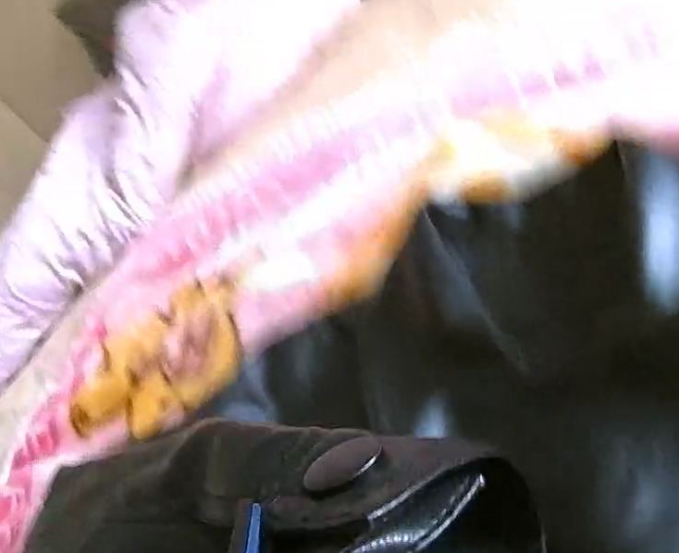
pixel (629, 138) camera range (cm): 25.7
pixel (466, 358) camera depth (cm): 23.6
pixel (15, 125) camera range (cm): 248.9
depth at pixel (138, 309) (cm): 54.3
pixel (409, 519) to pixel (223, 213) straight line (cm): 51.1
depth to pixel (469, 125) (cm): 42.3
